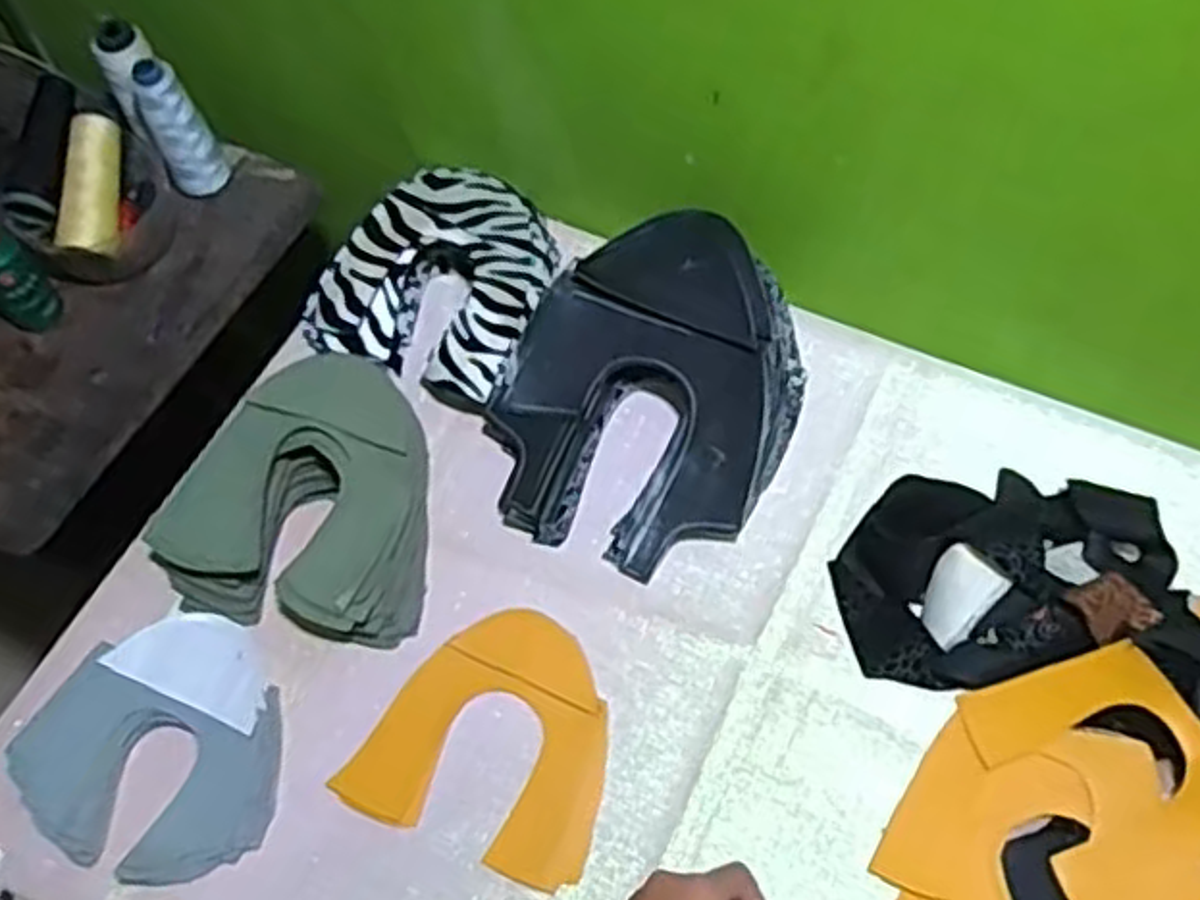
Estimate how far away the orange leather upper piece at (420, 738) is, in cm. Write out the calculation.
Edges: (340, 767), (581, 876)
Actual size ≈ 16.7 cm
Apparent size = √((581 - 340)² + (876 - 767)²) = 265 px
Focal length ≈ 1090 px
Distance from the camera = focal length · actual size / apparent size = 1090 · 16.7 / 265 = 68.7 cm
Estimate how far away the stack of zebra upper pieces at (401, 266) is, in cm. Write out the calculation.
Edges: (497, 177), (392, 371)
Actual size ≈ 16.3 cm
Apparent size = √((497 - 392)² + (371 - 177)²) = 221 px
Distance from the camera = focal length · actual size / apparent size = 1090 · 16.3 / 221 = 80.4 cm
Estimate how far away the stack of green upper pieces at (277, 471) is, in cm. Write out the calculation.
Edges: (334, 353), (334, 641)
Actual size ≈ 19.5 cm
Apparent size = 641 - 353 = 288 px
Distance from the camera = focal length · actual size / apparent size = 1090 · 19.5 / 288 = 73.8 cm
